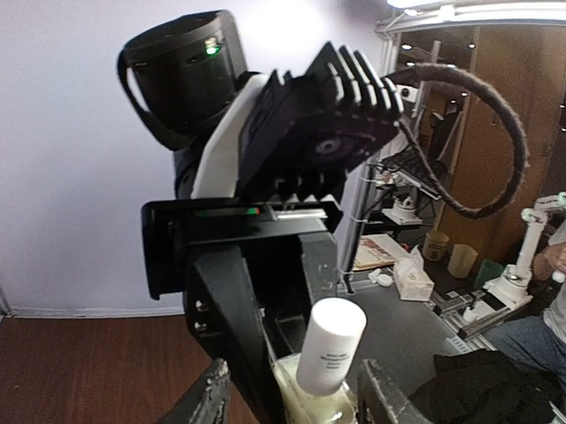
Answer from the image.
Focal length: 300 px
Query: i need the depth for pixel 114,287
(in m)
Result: about 0.642 m
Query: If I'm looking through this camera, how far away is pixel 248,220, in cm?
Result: about 12.6 cm
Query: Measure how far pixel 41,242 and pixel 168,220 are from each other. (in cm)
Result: about 68.3 cm
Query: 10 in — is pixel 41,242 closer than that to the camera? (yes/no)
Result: no
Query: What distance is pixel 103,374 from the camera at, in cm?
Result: about 46.8 cm
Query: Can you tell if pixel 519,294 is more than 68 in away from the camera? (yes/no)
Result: no
